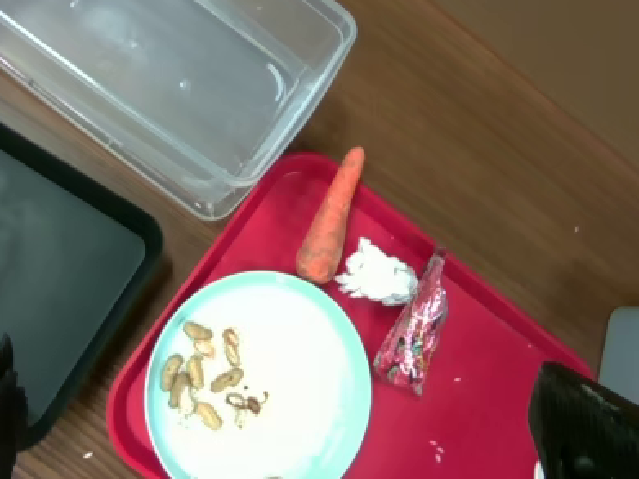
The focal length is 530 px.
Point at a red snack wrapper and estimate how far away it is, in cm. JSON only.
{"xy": [409, 345], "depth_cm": 48.1}
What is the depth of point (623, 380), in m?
0.53
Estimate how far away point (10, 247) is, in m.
0.40
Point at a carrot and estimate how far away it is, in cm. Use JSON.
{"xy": [317, 260], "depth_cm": 45.0}
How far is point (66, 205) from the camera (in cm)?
42.4
